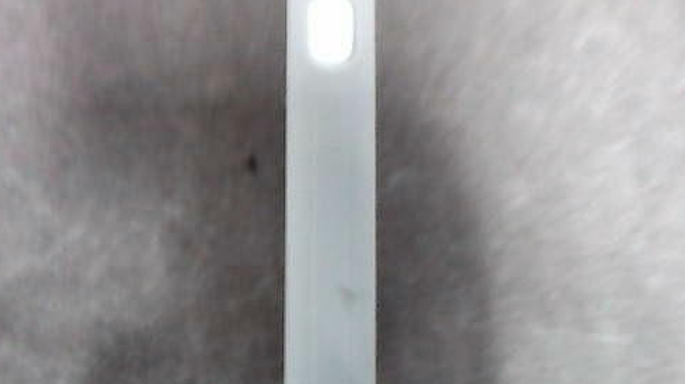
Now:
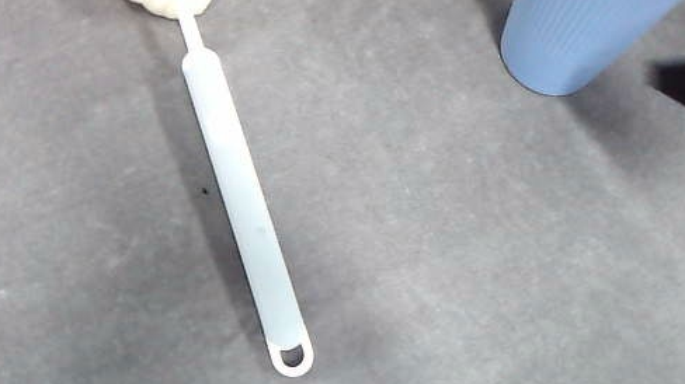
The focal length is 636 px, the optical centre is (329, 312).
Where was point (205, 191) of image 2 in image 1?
[253, 164]
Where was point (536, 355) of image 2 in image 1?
out of view
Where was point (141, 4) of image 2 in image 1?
out of view
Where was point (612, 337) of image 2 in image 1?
out of view
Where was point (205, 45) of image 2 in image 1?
out of view
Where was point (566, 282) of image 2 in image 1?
out of view
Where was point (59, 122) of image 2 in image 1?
out of view
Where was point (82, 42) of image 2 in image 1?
out of view
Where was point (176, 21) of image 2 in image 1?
out of view
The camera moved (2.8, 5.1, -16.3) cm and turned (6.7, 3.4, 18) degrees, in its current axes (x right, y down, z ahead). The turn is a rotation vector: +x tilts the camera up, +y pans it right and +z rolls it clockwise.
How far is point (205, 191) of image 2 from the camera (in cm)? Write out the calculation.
In image 1: (253, 164)
Lens distortion: small
Corrected for the turn = (253, 164) rotated by (-6.7, -3.4, -18) degrees = (186, 274)
Shift in y = 274 - 191 = 83 px
Pixels from centre = 274 - 312 = -38 px
Depth = (focal length * move down - pixels from centre * move ahead) / shift = (636 * 5.1 - (-38) * (-16.3)) / 83 = (3243.6 - 619.4) / 83 = 2624.2 / 83 = 31.6 cm
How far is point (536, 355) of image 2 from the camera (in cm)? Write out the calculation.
In image 1: out of view, so can't triangulate
Estimated depth: about 31.1 cm
